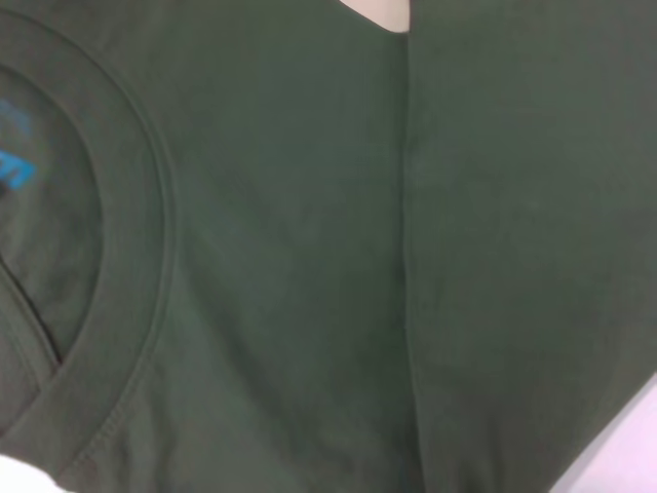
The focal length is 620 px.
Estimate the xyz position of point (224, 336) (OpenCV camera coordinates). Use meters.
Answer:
(-0.038, 0.030, 0.214)

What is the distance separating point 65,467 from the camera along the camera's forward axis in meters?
0.21

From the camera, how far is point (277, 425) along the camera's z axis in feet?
0.70

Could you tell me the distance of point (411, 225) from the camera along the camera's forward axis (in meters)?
0.22

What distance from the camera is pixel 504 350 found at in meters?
0.22

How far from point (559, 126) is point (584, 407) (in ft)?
0.33

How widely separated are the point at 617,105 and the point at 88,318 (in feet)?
0.67

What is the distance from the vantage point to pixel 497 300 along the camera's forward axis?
8.72 inches

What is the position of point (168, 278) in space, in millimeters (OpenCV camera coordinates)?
(-58, 11, 217)

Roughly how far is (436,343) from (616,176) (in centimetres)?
9.0

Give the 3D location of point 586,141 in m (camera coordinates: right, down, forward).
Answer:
(0.092, -0.039, 0.229)

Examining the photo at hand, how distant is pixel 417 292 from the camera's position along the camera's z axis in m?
0.22

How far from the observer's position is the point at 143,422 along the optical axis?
0.21 metres

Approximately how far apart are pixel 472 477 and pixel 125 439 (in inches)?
4.66

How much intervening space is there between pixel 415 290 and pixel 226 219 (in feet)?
0.23

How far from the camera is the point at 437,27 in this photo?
0.23 meters

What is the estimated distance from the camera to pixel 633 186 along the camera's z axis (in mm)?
228

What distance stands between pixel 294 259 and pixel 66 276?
0.08m
